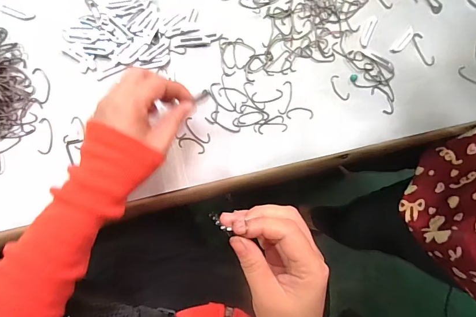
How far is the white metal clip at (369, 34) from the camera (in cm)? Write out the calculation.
Edges: (375, 16), (362, 47)
True size ≈ 4.2 cm
Size in pixels = √((375 - 362)² + (47 - 16)²) = 34 px
Focal length ≈ 330 px
Distance from the camera = focal length × true size / size in pixels = 330 × 4.2 / 34 = 40.8 cm
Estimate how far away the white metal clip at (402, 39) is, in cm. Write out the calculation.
Edges: (413, 29), (390, 52)
True size ≈ 4.0 cm
Size in pixels = √((413 - 390)² + (52 - 29)²) = 33 px
Distance from the camera = focal length × true size / size in pixels = 330 × 4.0 / 33 = 40.0 cm
